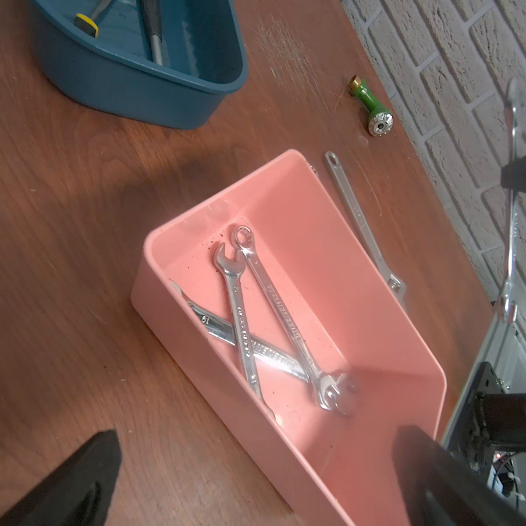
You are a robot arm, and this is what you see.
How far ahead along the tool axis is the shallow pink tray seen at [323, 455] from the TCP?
0.098 m
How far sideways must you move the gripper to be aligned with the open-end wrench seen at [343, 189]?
Right: 0.110 m
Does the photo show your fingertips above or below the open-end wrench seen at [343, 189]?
Below
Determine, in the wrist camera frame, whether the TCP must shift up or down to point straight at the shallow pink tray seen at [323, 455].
Down
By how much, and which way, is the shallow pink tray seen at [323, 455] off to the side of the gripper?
Right: 0.054 m
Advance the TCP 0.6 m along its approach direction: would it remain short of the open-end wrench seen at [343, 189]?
No
